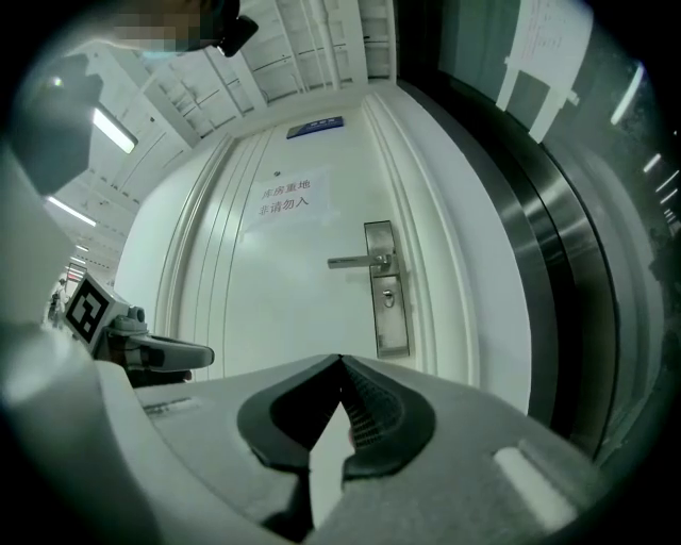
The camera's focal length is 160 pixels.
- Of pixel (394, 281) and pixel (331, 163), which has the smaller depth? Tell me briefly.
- Pixel (394, 281) is closest.
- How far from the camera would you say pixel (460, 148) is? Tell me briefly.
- 41.8 cm.
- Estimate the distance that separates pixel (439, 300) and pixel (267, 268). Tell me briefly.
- approx 44.0 cm
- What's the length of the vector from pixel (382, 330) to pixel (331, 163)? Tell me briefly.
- Approximately 56.9 cm.
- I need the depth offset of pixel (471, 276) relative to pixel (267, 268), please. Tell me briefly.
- My estimate is -13.8 cm.
